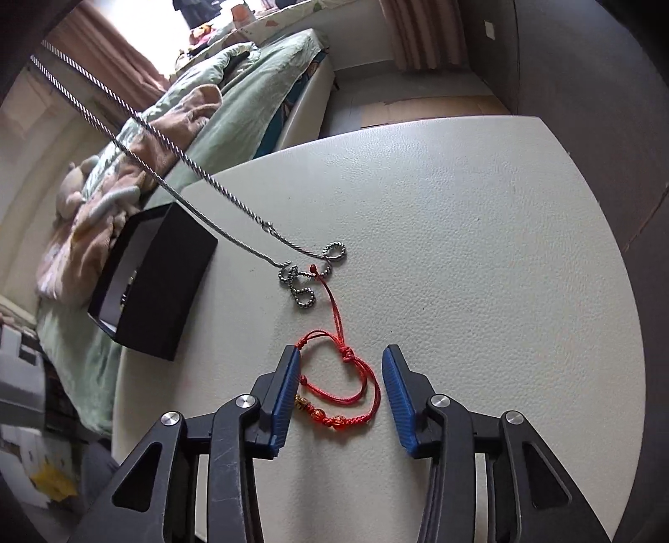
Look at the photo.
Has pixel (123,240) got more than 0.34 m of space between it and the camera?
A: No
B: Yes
A
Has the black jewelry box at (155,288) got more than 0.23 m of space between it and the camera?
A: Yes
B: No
B
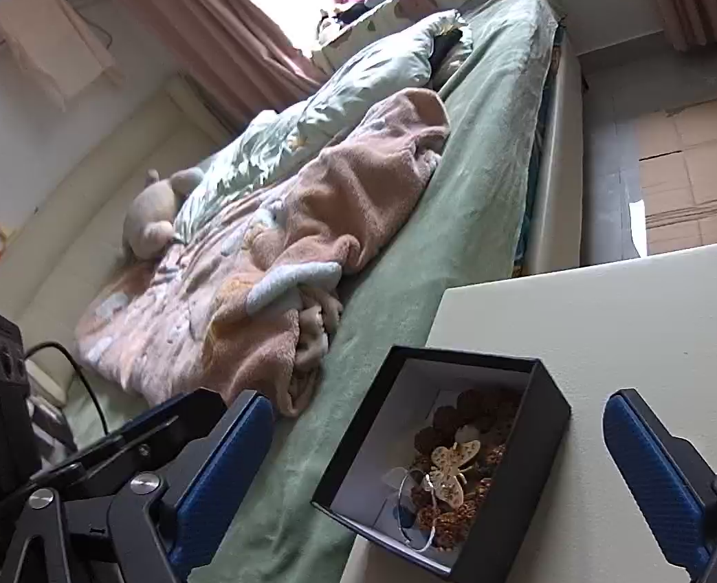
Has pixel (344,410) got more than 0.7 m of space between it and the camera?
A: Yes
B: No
B
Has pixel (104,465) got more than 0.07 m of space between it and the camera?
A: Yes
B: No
A
